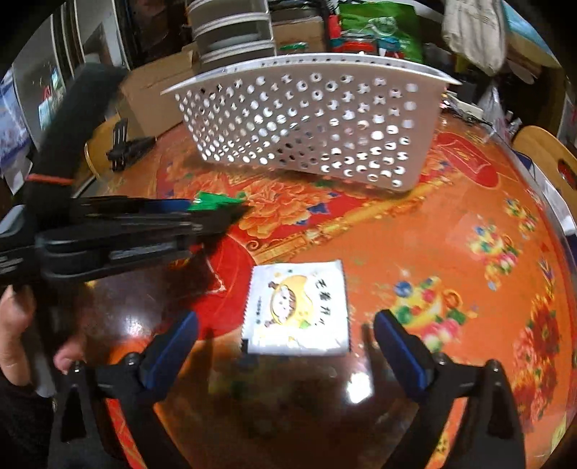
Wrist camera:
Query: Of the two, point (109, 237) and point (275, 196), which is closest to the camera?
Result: point (109, 237)
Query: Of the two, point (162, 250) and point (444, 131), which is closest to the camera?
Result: point (162, 250)
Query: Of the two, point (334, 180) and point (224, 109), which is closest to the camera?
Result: point (224, 109)
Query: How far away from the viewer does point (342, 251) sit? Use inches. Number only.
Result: 7
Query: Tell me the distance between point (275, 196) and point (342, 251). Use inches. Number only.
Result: 4
